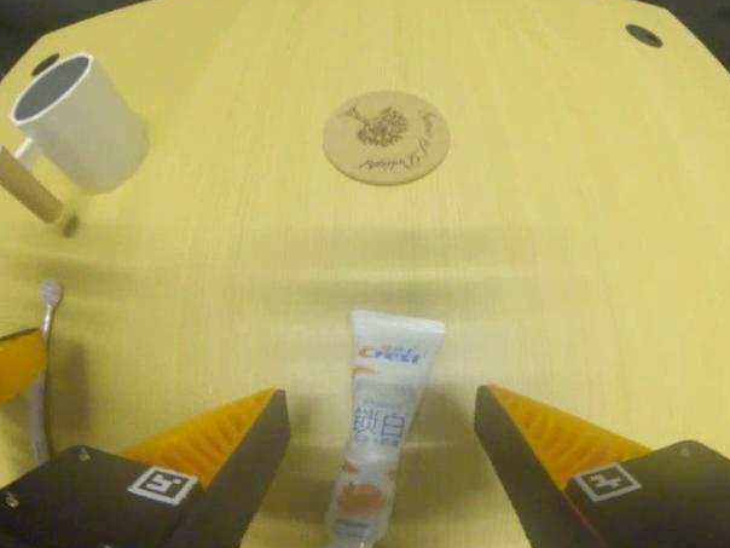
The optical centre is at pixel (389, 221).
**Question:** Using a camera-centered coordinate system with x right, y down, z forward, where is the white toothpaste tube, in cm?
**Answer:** (0.3, 7.2, 19.7)

